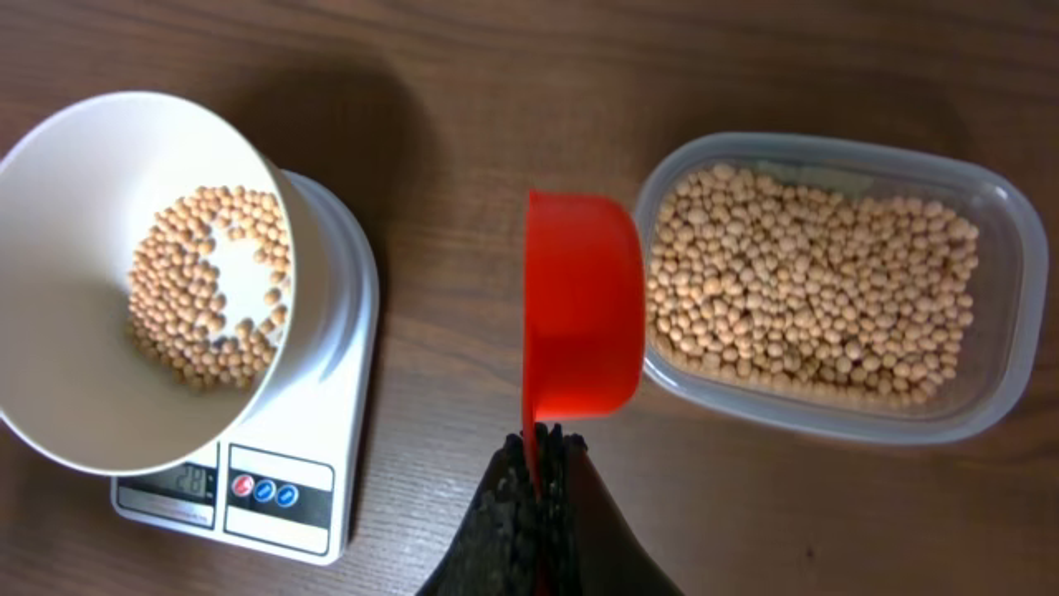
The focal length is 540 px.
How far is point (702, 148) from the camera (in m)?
0.228
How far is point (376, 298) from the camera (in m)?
0.312
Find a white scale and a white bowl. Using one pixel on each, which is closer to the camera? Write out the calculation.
White scale: at (255, 495), depth ≈ 31.1 cm
White bowl: at (123, 154), depth ≈ 26.6 cm
Compare the depths: 26.6 < 31.1
Answer: white bowl
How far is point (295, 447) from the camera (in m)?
0.305
